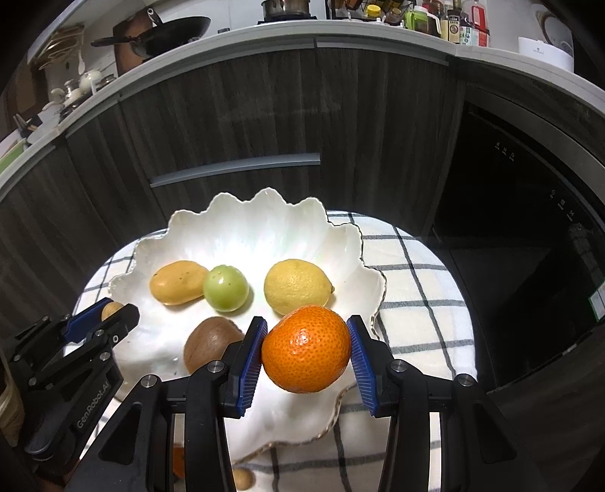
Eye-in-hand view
- How far does pixel (x=282, y=367) lie from the point of view of this shot, in centimeters? Number only.
= 8.7
- If I'm looking through this camera, how far away is pixel (x=221, y=300), in centimeters? Number only.
= 22.0
- the depth at pixel (x=408, y=237), in centimeters? Number only.
= 31.3
- Depth of pixel (x=486, y=131) from the viewer, in centimeters? Number only.
= 36.9
- In this picture, how far from the camera is pixel (x=184, y=392), in centimeters? Number only.
= 6.2
